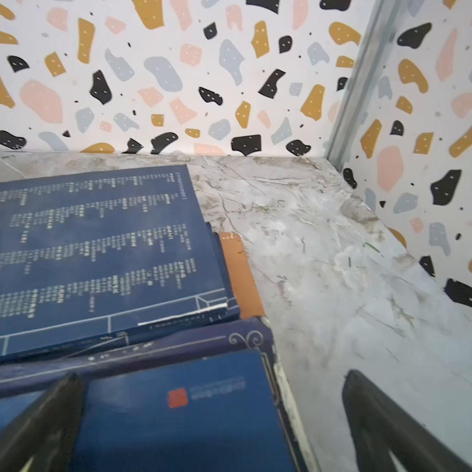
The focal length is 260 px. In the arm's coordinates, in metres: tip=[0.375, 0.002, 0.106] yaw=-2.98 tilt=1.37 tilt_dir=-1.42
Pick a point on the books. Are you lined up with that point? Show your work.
Books: at (188, 429)
Spot straight below the gripper: (214, 394)
Gap right in the picture ≈ -0.009 m
Gap up in the picture ≈ -0.010 m
Picture right, in the arm's axes = (cos(yaw), sin(yaw)) = (cos(-2.98), sin(-2.98)) = (-0.987, -0.161)
Picture up, in the arm's axes = (-sin(yaw), cos(yaw)) = (0.161, -0.987)
Move = gap right · picture right + gap up · picture up = -0.009 · (-0.987, -0.161) + (-0.010) · (0.161, -0.987) = (0.007, 0.011) m
New position = tip + move = (0.375, 0.002) + (0.007, 0.011) = (0.382, 0.013) m
Distance to move = √(0.007² + 0.011²) = 0.013 m
Lined up (within 0.02 m)? 0.013 < 0.02, so yes
